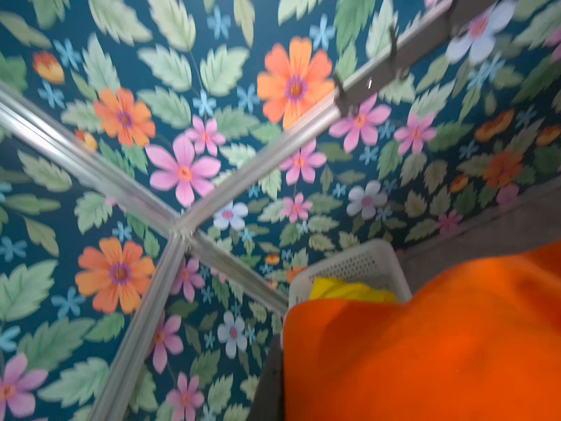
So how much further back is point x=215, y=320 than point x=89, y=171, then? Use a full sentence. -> With point x=89, y=171 set to zero depth, point x=215, y=320 sits at 9.1 cm.
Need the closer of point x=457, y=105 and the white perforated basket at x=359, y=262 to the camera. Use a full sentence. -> Between point x=457, y=105 and the white perforated basket at x=359, y=262, the one closer to the camera is point x=457, y=105.
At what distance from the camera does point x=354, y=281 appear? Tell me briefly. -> The camera sees point x=354, y=281 at a depth of 57.0 cm.
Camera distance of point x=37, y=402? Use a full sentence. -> From where the picture was taken, point x=37, y=402 is about 26.5 cm away.
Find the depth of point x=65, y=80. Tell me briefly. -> Looking through the camera, point x=65, y=80 is about 35.5 cm away.
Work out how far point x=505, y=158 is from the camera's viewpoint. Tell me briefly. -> The distance from the camera to point x=505, y=158 is 44.5 cm.
